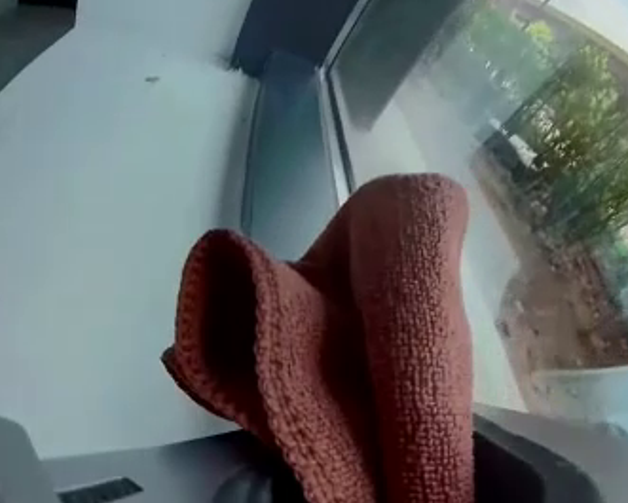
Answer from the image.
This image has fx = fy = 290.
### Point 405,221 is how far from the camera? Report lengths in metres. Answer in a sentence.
Its depth is about 0.063 m.

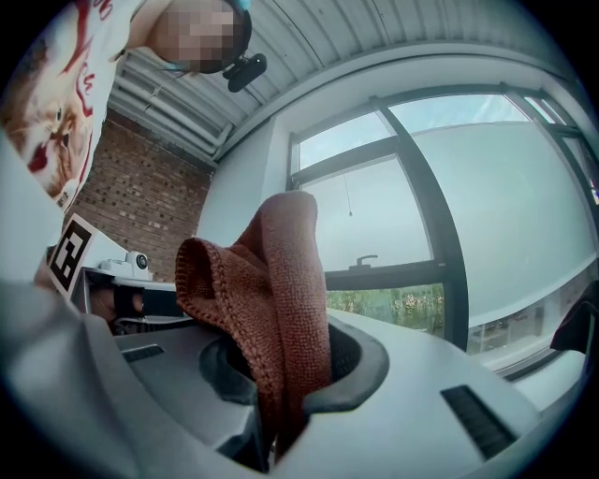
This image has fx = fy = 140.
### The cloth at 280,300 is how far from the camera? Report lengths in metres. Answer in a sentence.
Its depth is about 0.063 m.

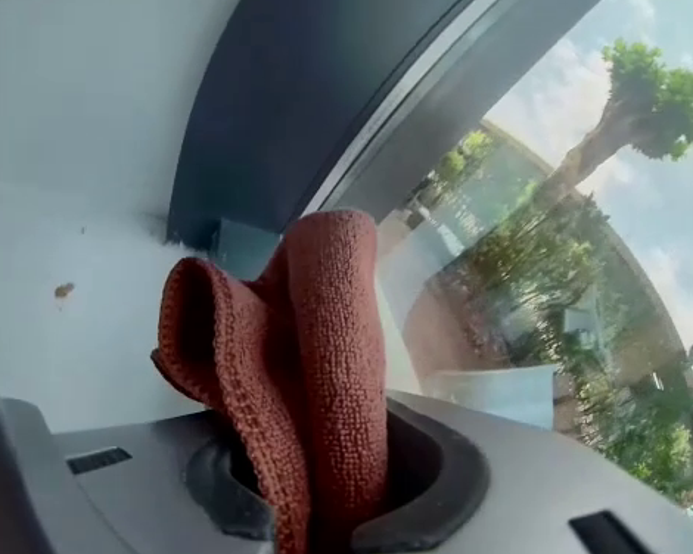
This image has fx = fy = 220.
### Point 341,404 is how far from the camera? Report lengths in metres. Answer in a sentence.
Its depth is about 0.058 m.

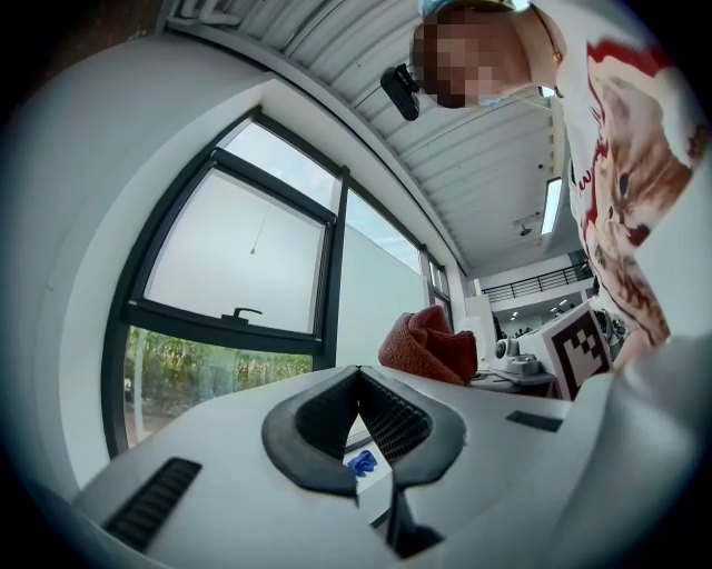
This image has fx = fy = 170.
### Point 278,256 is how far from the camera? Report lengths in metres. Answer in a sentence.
Its depth is about 0.866 m.

